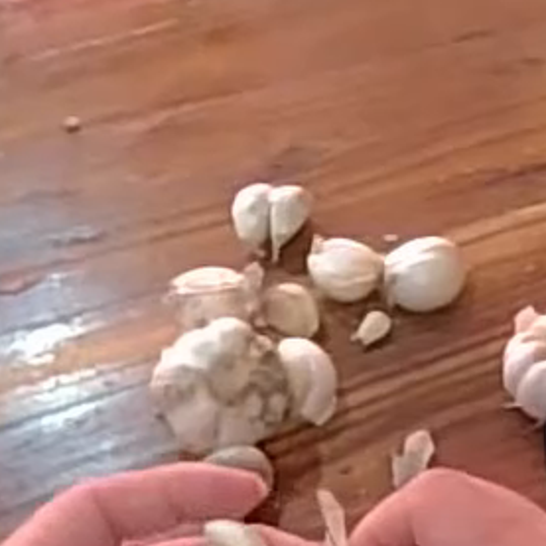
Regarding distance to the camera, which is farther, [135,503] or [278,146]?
[278,146]

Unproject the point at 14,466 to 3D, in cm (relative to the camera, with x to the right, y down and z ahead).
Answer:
(-10.4, 7.8, 53.6)

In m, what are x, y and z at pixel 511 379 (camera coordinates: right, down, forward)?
(0.092, 0.041, 0.499)

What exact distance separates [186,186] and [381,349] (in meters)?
0.142

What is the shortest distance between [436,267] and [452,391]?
5.6 cm

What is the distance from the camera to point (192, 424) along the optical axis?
49.4 centimetres

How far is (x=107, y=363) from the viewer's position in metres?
0.563

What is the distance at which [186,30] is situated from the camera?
2.334ft

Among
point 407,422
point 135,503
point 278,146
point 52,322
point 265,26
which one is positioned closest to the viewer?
point 135,503

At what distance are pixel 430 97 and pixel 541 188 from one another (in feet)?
0.281

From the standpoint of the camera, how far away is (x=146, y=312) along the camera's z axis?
0.578 m

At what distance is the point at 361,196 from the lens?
602mm

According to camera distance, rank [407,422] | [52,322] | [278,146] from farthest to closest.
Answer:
[278,146], [52,322], [407,422]

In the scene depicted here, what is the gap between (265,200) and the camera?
58.0 centimetres

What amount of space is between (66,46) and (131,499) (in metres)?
0.375

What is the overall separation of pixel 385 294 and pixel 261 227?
0.066m

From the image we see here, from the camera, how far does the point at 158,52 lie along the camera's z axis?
0.704m

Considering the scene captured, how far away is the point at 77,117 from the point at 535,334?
284mm

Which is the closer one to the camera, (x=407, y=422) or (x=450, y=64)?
(x=407, y=422)

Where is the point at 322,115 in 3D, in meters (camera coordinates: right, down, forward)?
(0.025, -0.079, 0.650)

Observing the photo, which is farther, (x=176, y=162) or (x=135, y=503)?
(x=176, y=162)

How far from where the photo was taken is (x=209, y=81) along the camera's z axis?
678mm

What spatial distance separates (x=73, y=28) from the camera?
727 mm
